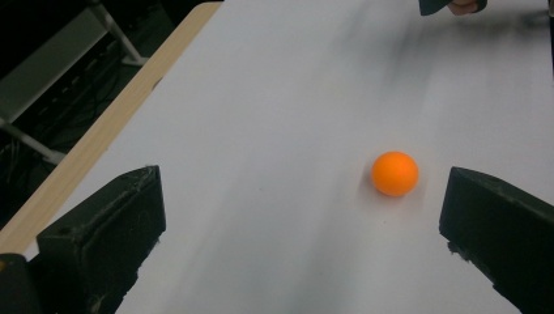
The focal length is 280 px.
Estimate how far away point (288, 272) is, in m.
0.254
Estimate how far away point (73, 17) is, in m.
1.551
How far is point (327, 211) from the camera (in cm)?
27.7
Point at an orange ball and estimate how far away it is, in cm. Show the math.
Position in the image: (395, 173)
Edges: (371, 174), (417, 174)
Size in pixels = 417 − 371 = 46 px
Physical size ≈ 3.8 cm
Distance = focal length × physical size ÷ size in pixels = 280 × 3.8 ÷ 46 = 23.1 cm
